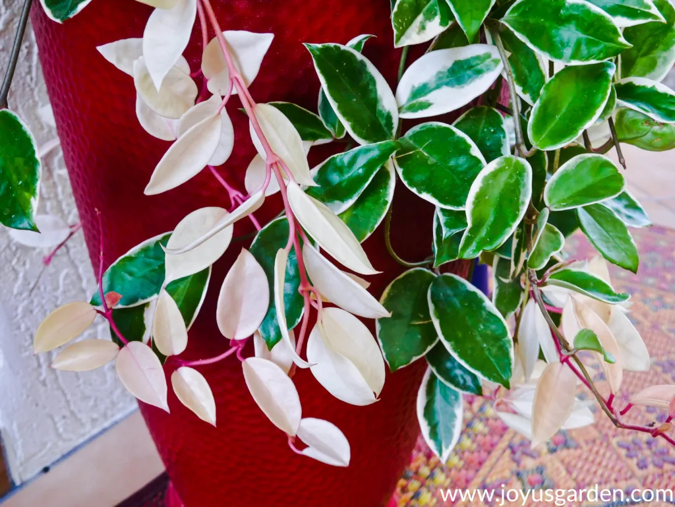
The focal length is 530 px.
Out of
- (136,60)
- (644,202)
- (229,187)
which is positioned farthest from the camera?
(644,202)

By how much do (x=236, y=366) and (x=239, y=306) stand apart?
9 centimetres

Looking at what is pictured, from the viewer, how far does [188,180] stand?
277mm

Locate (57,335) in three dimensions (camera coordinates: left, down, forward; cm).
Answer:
(14, 4, 27)

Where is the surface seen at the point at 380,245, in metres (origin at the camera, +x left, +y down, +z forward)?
(-0.02, 0.00, 0.30)

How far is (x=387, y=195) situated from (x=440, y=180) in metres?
0.03

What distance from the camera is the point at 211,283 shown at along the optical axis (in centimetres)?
30

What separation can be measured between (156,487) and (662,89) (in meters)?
0.59

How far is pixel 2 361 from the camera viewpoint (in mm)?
425

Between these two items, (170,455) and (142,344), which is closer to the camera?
(142,344)

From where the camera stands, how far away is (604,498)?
537mm

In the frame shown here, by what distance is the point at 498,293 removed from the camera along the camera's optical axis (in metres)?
0.35

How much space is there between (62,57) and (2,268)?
0.31 m

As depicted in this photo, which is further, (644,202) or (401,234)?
(644,202)

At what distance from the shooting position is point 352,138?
27cm

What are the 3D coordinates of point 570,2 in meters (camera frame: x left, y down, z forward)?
(-0.10, -0.11, 0.22)

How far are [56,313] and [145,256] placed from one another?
0.17 feet

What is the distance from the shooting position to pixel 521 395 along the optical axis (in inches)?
16.4

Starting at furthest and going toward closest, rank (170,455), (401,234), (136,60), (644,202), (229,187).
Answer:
(644,202), (170,455), (401,234), (229,187), (136,60)

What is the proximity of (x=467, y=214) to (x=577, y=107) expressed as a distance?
0.07 m

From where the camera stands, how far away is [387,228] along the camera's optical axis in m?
0.28

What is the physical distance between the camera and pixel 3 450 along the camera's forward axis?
56cm
